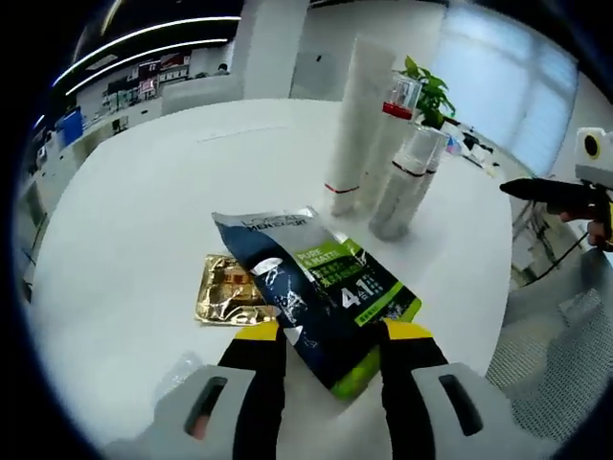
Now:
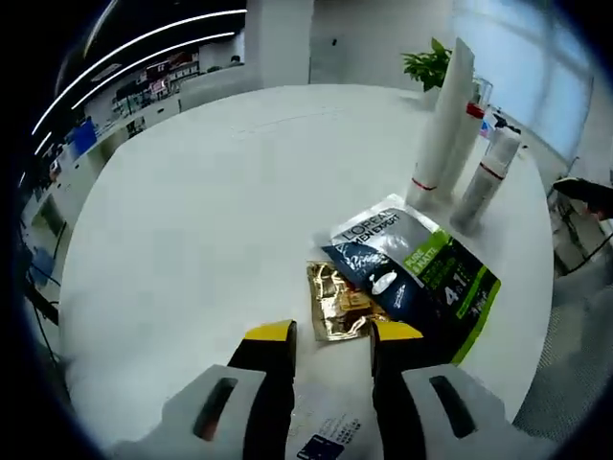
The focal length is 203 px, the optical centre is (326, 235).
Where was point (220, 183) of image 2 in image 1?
[165, 185]
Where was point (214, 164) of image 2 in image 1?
[166, 169]
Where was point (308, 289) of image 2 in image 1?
[202, 277]
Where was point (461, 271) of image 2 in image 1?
[367, 280]
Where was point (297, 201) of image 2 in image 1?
[218, 203]
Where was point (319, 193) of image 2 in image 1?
[239, 196]
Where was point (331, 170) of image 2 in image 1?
[260, 177]
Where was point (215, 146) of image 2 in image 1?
[172, 152]
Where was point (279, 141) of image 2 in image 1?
[225, 150]
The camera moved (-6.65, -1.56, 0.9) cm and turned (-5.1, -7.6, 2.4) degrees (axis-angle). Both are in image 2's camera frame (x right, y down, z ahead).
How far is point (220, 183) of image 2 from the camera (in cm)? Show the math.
Match in image 1: (165, 185)
Lens distortion: too large to triangulate
Depth by eye ≈ 22.5 cm
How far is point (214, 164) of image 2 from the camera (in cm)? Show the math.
Match in image 1: (166, 169)
Lens distortion: too large to triangulate
Depth by eye ≈ 25.7 cm
